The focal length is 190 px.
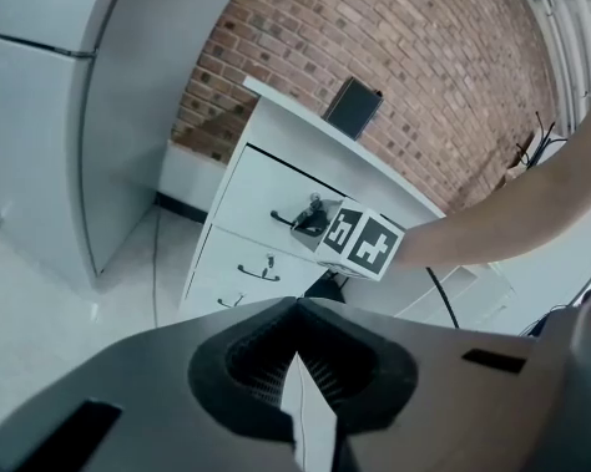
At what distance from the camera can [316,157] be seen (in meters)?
0.30

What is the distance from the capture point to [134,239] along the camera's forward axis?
66.6 cm

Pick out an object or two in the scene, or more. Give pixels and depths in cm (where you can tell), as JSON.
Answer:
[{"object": "tall grey cabinet", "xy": [81, 77]}, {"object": "brick wall", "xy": [429, 40]}, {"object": "top drawer", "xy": [261, 189], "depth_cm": 33.6}]

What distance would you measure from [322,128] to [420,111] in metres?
0.91

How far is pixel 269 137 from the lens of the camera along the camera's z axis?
27.5cm

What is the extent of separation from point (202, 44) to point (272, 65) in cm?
28.0

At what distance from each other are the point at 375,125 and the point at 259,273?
2.711ft

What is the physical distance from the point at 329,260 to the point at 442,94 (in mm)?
1122

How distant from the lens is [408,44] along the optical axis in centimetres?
49.9

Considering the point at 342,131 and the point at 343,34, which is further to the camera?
the point at 343,34

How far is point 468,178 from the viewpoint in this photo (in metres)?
1.03

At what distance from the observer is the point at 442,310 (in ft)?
2.91

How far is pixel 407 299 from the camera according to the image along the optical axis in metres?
0.77

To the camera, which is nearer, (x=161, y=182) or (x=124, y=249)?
(x=124, y=249)

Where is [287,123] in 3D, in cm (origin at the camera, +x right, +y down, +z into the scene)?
(-1.2, -17.3, 25.8)

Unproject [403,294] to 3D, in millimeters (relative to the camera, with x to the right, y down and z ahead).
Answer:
(485, 278, 792)

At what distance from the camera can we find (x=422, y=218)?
0.43 meters
